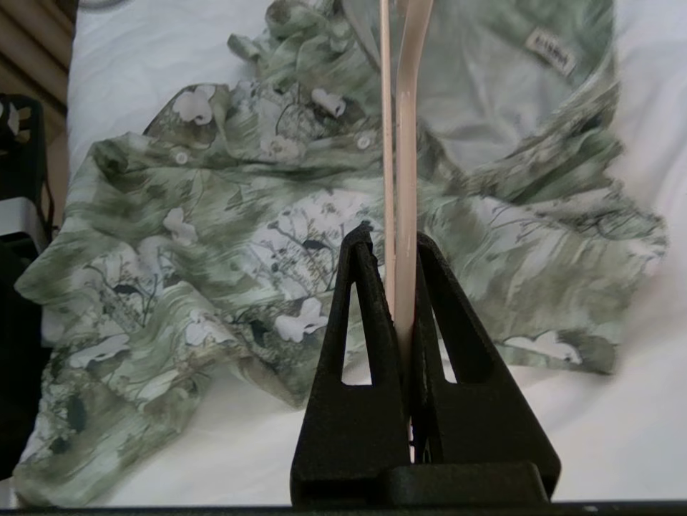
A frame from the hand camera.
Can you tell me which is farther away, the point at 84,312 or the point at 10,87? point at 10,87
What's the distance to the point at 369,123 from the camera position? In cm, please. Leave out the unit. 43.4
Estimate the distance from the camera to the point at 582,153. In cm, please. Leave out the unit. 32.4
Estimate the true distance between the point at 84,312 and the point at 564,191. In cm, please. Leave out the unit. 42.4
